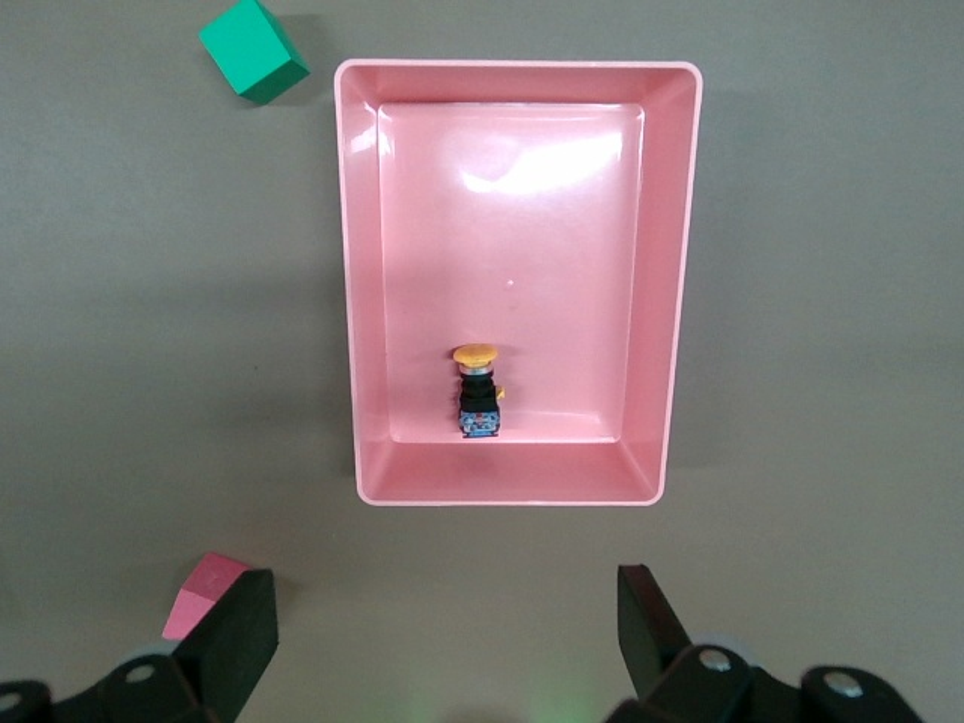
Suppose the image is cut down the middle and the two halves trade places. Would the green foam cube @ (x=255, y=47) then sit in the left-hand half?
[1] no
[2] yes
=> 1
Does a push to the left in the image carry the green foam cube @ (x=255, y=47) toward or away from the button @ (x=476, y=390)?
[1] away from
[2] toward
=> 1
